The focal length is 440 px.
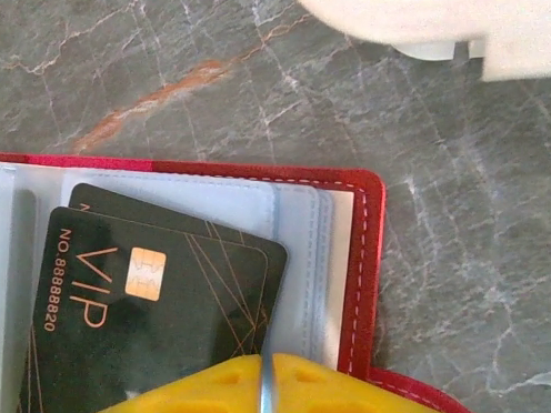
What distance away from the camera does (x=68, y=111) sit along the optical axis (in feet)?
0.410

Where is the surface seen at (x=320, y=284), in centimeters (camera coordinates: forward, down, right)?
(9.0, 1.6, 0.9)

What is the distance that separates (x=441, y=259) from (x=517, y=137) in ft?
0.091

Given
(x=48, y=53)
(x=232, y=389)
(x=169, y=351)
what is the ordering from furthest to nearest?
1. (x=48, y=53)
2. (x=169, y=351)
3. (x=232, y=389)

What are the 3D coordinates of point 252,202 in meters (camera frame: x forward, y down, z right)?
(0.094, -0.001, -0.005)

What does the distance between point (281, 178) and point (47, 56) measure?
0.278 feet

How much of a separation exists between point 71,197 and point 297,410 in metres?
0.071

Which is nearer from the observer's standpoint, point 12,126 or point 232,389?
point 232,389

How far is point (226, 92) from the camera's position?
10.7 cm

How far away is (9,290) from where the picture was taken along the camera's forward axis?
0.377 feet

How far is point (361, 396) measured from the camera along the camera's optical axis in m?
0.072

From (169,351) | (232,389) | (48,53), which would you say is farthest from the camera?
(48,53)

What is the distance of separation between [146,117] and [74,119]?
0.98 inches

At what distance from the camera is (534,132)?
84 millimetres

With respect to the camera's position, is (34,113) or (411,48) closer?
(411,48)

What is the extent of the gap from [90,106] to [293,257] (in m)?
0.075

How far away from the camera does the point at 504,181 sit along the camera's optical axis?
8.5 cm

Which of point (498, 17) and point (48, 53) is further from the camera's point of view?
point (48, 53)

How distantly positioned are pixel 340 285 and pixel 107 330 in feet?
0.177

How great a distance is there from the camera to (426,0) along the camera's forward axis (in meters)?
0.086

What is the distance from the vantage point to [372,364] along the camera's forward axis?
93 mm

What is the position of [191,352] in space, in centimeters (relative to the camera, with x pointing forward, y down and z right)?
(9.3, 3.2, -1.8)

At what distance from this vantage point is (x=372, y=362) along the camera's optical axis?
0.093m
